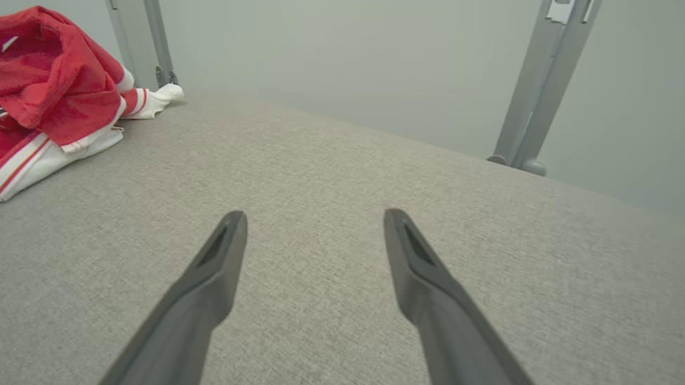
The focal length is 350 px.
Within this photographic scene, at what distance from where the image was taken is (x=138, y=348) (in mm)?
61

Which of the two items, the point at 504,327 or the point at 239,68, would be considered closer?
the point at 504,327

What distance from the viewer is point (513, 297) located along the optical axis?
0.731 ft

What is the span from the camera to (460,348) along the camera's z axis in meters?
0.069

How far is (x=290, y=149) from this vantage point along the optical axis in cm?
36.9

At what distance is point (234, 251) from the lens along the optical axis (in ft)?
0.303

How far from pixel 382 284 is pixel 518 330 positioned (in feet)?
0.254

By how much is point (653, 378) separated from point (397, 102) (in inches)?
23.73

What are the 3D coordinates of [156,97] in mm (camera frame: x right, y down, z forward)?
(-259, -133, 458)

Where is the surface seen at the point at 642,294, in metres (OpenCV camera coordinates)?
(0.189, 0.064, 0.234)

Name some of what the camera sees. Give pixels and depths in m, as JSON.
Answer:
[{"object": "garment", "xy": [24, 103], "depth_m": 0.292}]

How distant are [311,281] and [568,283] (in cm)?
16.4

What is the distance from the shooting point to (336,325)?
199 millimetres

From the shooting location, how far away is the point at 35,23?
0.940 ft

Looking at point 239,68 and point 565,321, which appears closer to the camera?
point 565,321

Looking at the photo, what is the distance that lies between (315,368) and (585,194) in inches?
11.81

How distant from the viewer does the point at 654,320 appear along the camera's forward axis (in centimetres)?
21.7

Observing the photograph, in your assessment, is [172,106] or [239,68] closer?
[172,106]
